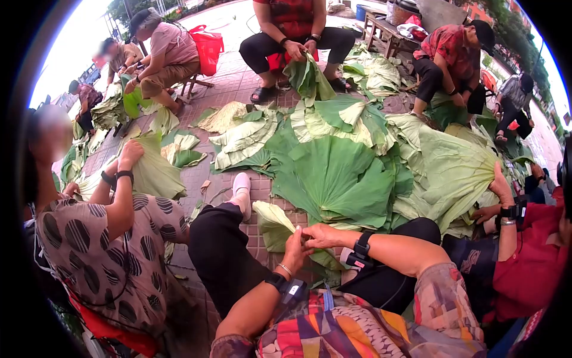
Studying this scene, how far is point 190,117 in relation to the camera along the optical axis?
106.4 centimetres

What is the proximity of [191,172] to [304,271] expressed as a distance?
2.482ft

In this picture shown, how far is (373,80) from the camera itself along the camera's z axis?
3.775ft

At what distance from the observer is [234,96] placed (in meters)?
1.153

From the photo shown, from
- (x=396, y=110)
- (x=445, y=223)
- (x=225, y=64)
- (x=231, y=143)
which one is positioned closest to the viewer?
(x=445, y=223)

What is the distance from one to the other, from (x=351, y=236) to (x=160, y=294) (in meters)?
0.577

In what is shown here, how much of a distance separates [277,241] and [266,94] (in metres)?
0.931

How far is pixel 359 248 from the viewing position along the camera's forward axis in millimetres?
370

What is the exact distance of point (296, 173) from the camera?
81.5 cm

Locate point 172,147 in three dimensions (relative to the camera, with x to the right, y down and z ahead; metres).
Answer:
(-0.765, -0.184, 0.905)

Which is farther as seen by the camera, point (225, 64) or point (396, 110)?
point (225, 64)

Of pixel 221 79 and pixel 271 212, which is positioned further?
pixel 221 79

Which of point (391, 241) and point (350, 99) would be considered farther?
point (350, 99)

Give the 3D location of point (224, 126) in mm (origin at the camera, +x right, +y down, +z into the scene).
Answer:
(-445, -306, 999)

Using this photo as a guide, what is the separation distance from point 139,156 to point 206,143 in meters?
0.538

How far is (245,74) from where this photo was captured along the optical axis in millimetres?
1300

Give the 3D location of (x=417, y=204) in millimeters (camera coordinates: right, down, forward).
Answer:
(519, 115, 678)

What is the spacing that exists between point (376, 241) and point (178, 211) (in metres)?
0.591

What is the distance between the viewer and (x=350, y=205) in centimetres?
69.0

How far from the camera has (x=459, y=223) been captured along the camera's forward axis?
660mm

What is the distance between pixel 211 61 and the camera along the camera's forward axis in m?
1.029

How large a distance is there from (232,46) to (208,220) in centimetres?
207.4

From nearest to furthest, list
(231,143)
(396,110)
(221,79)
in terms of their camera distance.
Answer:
(231,143) → (396,110) → (221,79)
